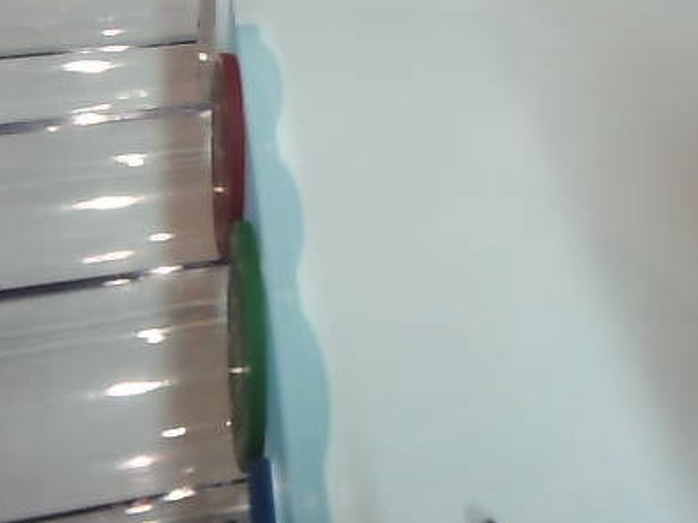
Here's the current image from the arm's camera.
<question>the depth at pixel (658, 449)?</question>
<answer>Estimated at 14.1 centimeters.</answer>
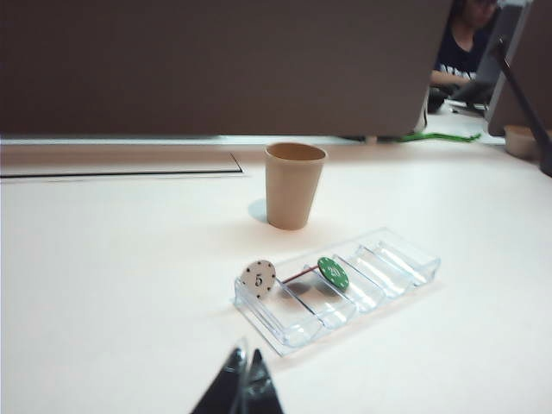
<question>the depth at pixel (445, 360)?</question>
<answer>Estimated at 31.4 centimeters.</answer>
